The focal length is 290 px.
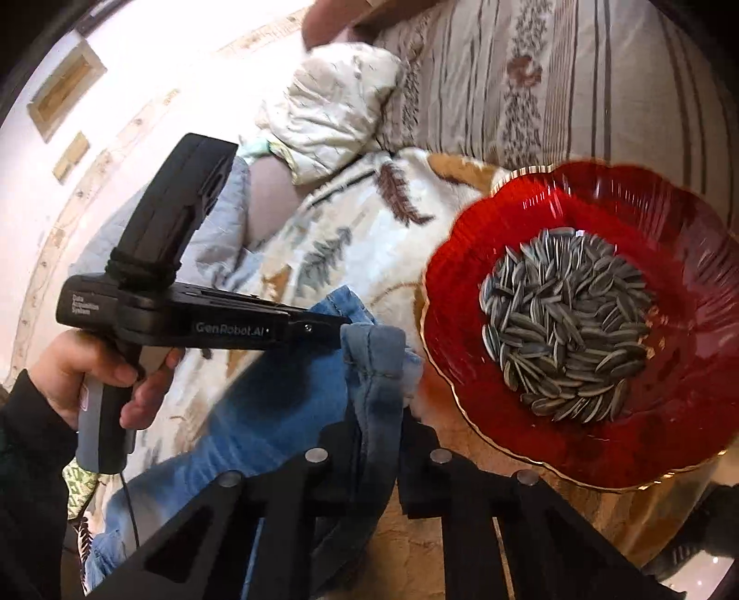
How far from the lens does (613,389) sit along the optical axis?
102 mm

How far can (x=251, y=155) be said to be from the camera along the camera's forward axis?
51.7 cm

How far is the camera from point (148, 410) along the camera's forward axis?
0.386 feet

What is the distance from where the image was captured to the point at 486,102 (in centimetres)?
23.0

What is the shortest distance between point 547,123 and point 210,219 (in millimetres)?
540

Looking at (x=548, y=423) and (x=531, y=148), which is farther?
(x=531, y=148)

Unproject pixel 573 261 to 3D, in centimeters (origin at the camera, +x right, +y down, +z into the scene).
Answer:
(13.0, -4.1, 14.8)

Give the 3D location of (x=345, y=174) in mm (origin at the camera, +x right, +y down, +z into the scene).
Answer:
(-59, -316, 535)

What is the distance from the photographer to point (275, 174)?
0.533 metres

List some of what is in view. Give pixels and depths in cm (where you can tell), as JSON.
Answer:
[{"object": "pants", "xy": [276, 406]}, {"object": "grey-blue quilted cloth", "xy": [230, 216], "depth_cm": 47.7}, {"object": "cream quilted cushion", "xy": [333, 110], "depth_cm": 46.1}]

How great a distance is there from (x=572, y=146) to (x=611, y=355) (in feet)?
0.568

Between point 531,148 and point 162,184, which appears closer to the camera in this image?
point 162,184

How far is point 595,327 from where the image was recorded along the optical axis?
0.122m

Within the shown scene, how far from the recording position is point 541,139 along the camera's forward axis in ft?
0.601

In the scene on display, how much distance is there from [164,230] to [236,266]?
452 mm

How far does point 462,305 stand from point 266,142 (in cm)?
61.1

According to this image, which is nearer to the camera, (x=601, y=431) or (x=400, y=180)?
(x=601, y=431)

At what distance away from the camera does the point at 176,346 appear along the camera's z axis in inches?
3.61
